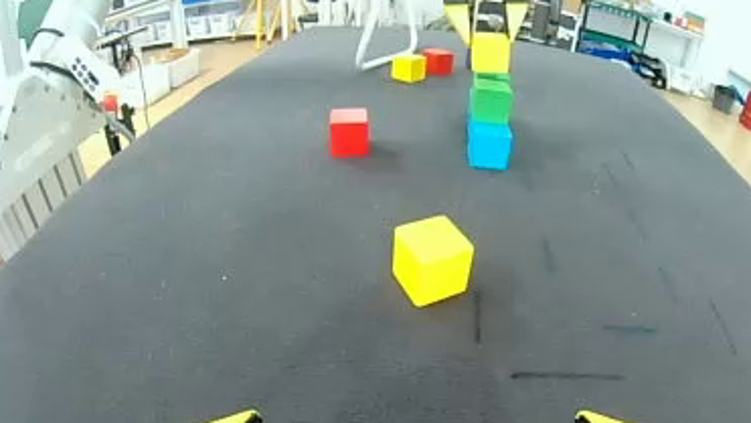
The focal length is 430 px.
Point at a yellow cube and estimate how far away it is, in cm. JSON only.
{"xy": [432, 251], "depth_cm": 20.4}
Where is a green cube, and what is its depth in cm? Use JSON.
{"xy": [490, 92], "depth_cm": 31.4}
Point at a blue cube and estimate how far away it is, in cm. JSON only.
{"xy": [490, 140], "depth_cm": 32.1}
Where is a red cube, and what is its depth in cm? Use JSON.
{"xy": [351, 126], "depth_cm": 31.9}
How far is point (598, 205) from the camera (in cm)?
30.6
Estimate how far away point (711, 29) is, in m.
3.301
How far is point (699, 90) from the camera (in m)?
3.673
